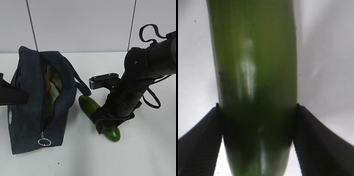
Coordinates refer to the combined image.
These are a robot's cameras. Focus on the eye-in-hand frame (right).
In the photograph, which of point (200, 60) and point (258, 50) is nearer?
point (258, 50)

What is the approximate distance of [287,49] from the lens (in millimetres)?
98

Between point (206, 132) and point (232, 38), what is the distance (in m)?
0.048

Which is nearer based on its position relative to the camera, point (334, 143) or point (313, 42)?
point (334, 143)

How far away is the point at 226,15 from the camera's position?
0.088 m

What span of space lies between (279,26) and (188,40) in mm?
77

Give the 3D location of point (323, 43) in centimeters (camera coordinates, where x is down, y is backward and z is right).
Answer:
(-2.8, -11.5, 3.6)

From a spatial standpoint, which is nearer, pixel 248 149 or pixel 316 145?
pixel 316 145

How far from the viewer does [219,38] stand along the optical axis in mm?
94

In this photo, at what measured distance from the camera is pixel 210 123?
93 millimetres

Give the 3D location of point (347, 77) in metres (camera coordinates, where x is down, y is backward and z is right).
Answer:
(-0.007, -0.118, 0.052)

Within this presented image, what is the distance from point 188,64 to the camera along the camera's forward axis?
0.138 m

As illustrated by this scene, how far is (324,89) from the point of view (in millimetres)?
123

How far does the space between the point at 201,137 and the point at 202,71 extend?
0.069 meters

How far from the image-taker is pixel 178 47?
136 mm

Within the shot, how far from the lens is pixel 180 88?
0.145 meters

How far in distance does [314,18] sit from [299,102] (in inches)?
2.22

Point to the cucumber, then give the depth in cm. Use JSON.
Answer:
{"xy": [255, 73], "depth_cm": 9.3}
